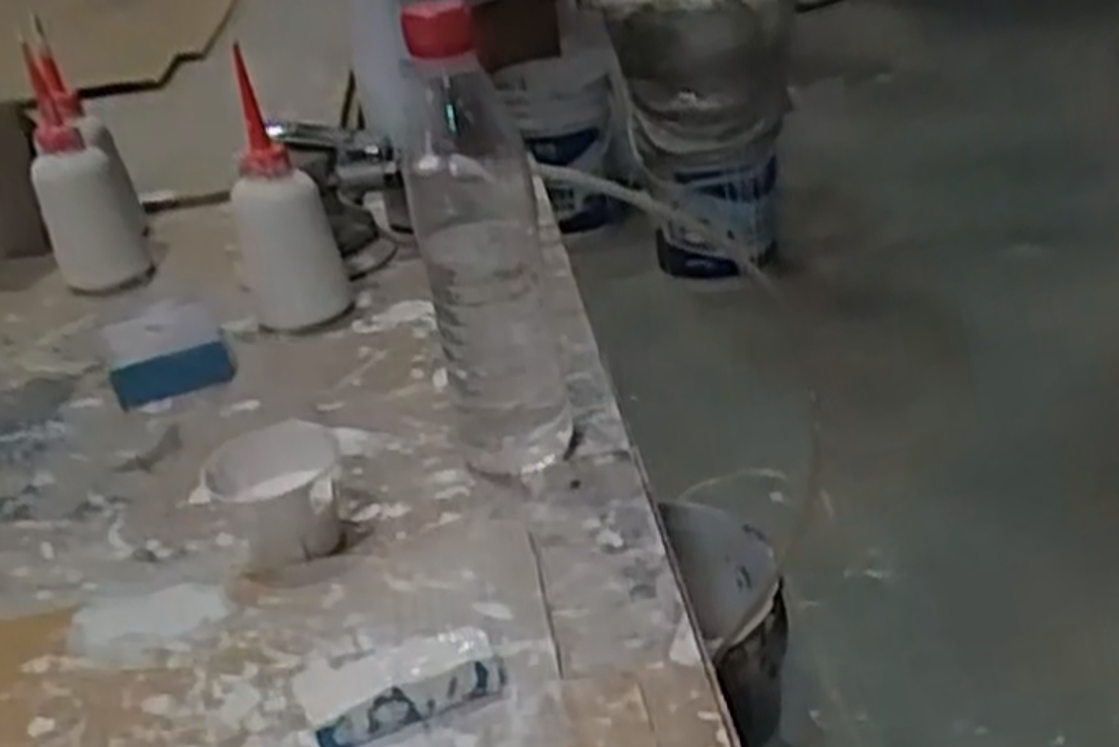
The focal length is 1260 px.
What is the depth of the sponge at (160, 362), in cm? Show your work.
Endpoints: (106, 368), (224, 334)
Physical size ~ 7.7 cm
Size in pixels = sqrt((224 - 106)**2 + (368 - 334)**2) = 123 px
Depth = focal length * physical size / size in pixels = 1260 * 7.7 / 123 = 78.9 cm
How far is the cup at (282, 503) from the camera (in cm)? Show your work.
Endpoints: (274, 424), (274, 568)
Physical size ~ 6.8 cm
Size in pixels = 568 - 424 = 144 px
Depth = focal length * physical size / size in pixels = 1260 * 6.8 / 144 = 59.5 cm
